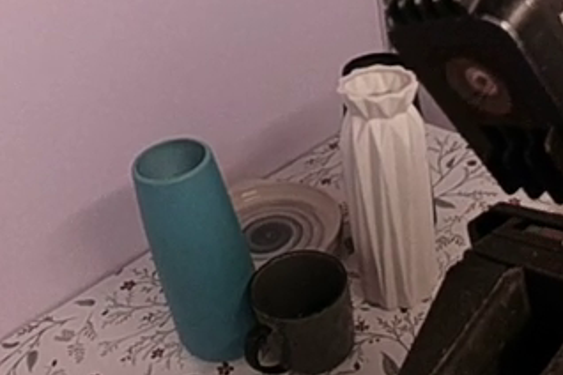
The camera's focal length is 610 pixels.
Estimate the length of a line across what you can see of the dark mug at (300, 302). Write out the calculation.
Real size ≈ 11.5 cm
Edge pixels: (298, 371), (302, 249)
Size in the image = sqrt((302 - 298)^2 + (371 - 249)^2) = 122 px
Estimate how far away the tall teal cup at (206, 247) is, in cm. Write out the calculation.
Real size ≈ 8.3 cm
Edge pixels: (156, 264), (244, 235)
Size in the image = sqrt((244 - 156)^2 + (264 - 235)^2) = 93 px
Depth = focal length * real size / size in the image = 610 * 8.3 / 93 = 54.4 cm
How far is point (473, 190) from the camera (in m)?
0.766
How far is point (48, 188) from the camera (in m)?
0.606
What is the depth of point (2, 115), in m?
0.549
